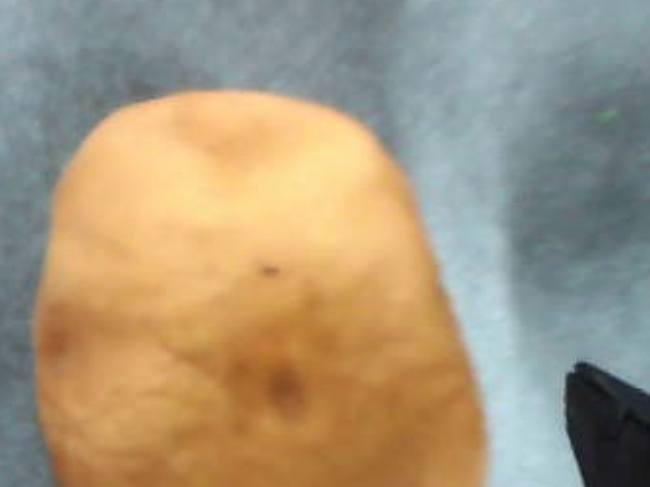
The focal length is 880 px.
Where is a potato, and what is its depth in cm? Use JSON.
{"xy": [256, 401], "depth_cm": 11.5}
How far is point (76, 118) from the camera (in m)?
0.16
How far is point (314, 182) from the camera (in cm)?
12.3
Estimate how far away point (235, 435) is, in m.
0.11
